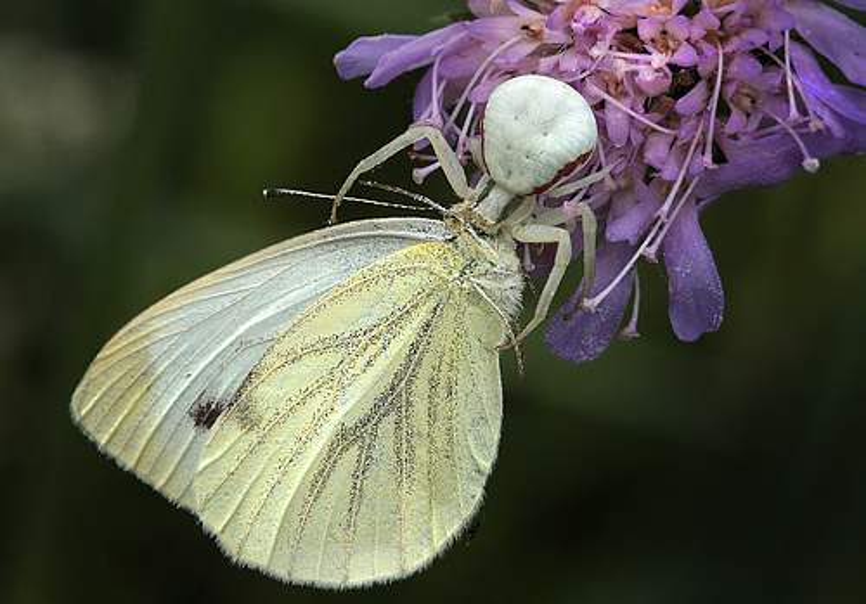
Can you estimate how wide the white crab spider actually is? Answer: 1.5 cm
